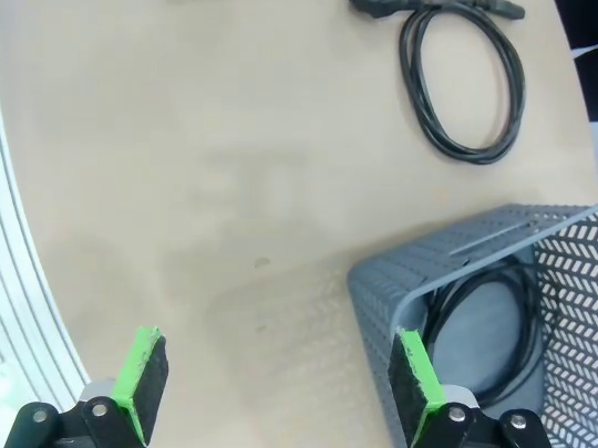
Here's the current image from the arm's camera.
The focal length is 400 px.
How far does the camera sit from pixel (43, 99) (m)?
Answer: 0.290 meters.
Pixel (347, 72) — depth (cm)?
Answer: 33.0 centimeters.
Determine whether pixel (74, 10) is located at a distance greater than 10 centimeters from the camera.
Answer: Yes.
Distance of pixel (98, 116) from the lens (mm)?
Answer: 300 millimeters.
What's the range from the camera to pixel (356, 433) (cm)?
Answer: 37.1 centimeters.
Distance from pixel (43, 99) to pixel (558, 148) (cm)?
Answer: 51.5 centimeters.
